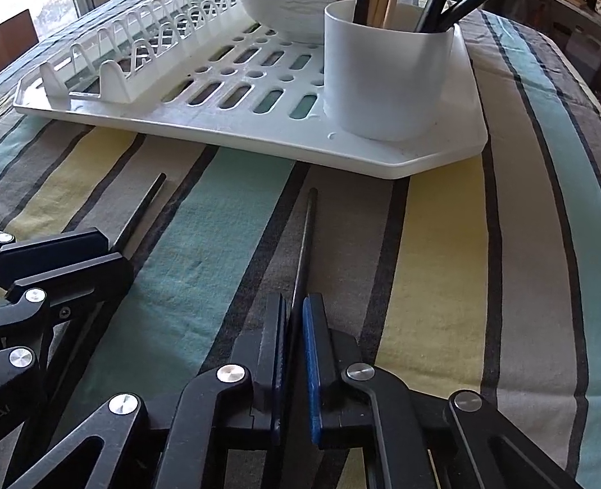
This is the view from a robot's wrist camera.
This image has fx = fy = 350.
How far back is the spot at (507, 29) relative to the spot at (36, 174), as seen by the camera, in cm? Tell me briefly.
Around 16.4 centimetres, I think.

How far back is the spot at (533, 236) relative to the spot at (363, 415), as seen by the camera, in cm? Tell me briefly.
Around 8.0 centimetres, I think.

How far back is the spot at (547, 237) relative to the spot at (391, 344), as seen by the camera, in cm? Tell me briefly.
Around 2.7 centimetres, I think.

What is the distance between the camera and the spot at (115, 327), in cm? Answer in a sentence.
It's roughly 12.4 centimetres from the lens.

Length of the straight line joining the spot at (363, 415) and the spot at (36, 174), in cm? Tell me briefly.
approx 22.8 centimetres

